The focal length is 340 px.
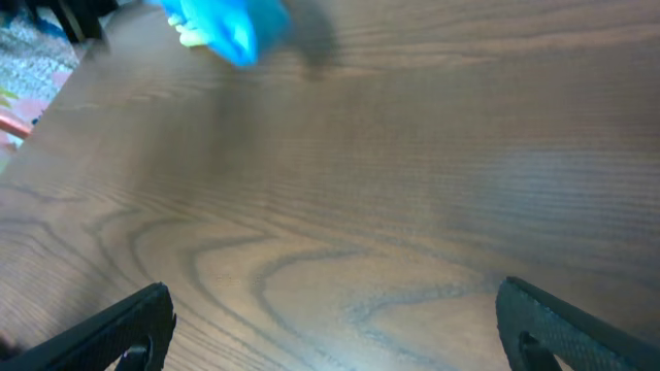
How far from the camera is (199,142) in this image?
0.42m

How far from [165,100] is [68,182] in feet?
0.72

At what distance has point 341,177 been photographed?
0.956 feet

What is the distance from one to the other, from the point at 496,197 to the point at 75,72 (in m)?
0.98

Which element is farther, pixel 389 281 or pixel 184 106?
pixel 184 106

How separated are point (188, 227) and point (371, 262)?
0.21 meters

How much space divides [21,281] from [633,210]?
68.4 centimetres

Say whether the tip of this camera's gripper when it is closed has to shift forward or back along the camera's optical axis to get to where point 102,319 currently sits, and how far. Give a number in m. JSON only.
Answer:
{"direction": "back", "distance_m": 0.021}

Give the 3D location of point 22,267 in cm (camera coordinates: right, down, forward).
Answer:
(-45.2, 12.4, 49.1)

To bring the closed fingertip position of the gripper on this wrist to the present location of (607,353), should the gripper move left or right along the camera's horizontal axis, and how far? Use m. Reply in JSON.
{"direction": "right", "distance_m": 0.049}

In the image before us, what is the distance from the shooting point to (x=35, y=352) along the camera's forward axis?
0.206 feet

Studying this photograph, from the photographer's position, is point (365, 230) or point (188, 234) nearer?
point (365, 230)

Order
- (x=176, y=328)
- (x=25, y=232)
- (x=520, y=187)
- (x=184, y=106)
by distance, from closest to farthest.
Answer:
(x=520, y=187) → (x=176, y=328) → (x=184, y=106) → (x=25, y=232)

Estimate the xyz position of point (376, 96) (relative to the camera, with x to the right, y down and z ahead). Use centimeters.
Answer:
(4.7, -8.2, 31.5)

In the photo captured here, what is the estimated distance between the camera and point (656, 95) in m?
0.21

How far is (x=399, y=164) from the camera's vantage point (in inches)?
10.65

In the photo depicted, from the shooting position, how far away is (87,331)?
0.228 ft

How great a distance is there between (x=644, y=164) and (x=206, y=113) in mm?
430

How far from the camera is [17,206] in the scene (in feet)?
1.98

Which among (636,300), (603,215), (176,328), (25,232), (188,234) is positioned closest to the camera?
(636,300)

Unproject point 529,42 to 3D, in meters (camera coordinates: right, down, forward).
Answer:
(0.162, -0.113, 0.264)

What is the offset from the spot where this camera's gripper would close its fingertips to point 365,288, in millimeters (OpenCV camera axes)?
(28, 39, 144)

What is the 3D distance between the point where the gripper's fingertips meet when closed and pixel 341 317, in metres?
0.15

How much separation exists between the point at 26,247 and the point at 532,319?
0.68 metres

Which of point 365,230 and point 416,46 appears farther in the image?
point 416,46

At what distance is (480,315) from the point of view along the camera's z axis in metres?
0.20

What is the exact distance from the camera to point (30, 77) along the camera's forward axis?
953mm
